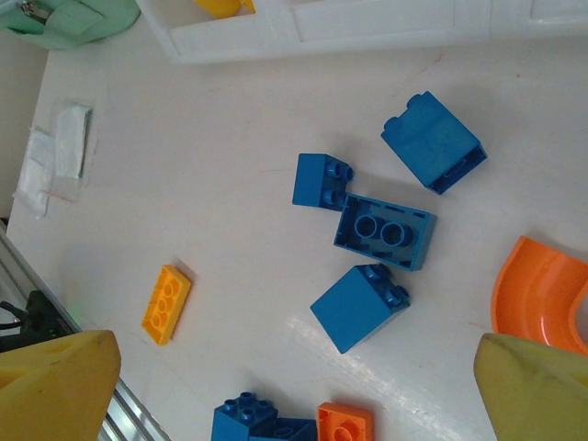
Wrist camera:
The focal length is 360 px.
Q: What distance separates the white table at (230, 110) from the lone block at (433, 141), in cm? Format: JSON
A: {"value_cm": 18.2}
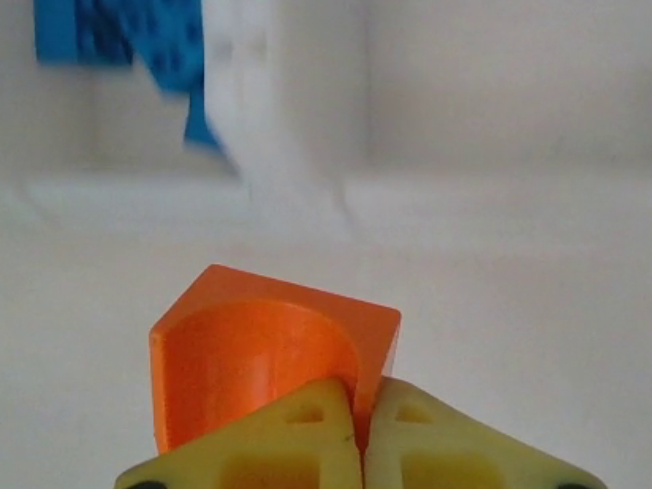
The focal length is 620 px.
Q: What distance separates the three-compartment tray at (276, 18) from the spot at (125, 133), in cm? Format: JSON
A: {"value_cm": 13.0}
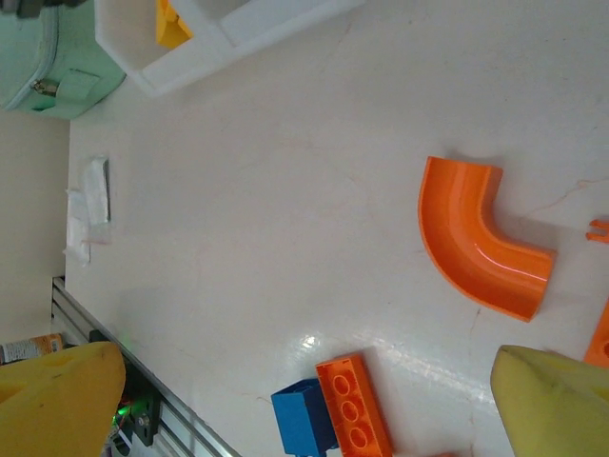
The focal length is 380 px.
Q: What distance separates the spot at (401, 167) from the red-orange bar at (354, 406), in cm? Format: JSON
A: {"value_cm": 14.8}
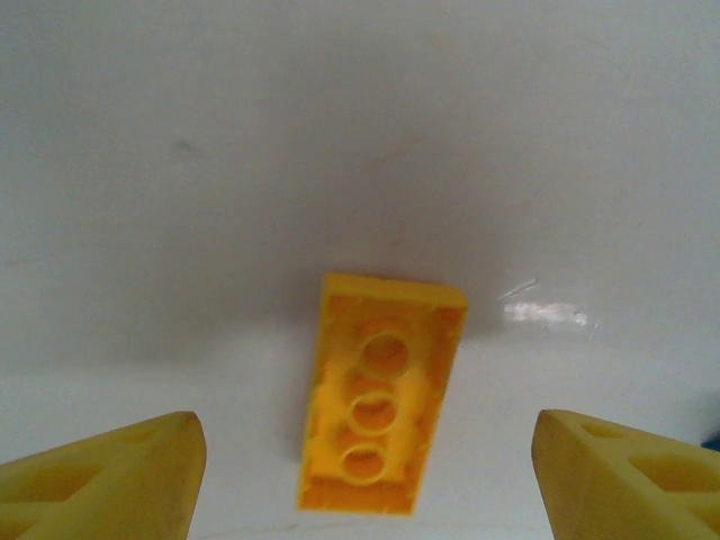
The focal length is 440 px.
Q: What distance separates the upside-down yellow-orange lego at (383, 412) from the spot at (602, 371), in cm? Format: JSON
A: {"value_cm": 6.2}
